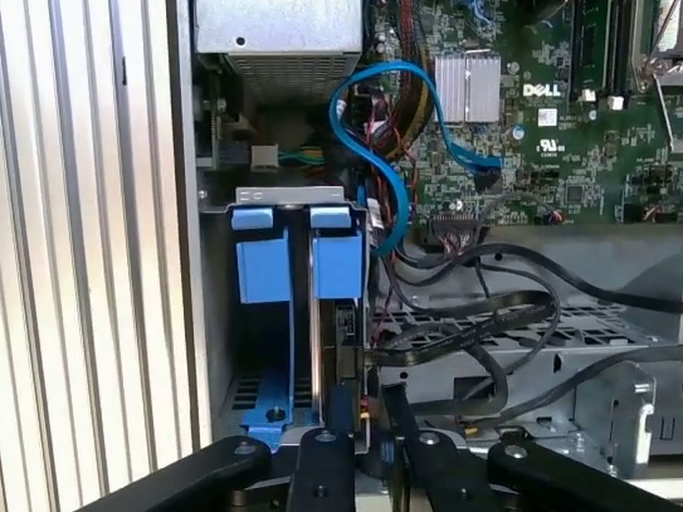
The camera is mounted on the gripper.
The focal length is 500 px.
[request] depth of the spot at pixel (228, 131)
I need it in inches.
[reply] Approximately 8.8 in.
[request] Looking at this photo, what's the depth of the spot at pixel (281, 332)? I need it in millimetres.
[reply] Approximately 354 mm.
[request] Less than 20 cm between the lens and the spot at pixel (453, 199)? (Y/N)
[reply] N.
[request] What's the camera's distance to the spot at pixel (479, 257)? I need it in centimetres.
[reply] Approximately 36.9 cm.
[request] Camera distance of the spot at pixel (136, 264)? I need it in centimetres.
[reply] Approximately 35.3 cm.
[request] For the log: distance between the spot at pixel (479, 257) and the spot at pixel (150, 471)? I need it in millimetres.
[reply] Approximately 295 mm.
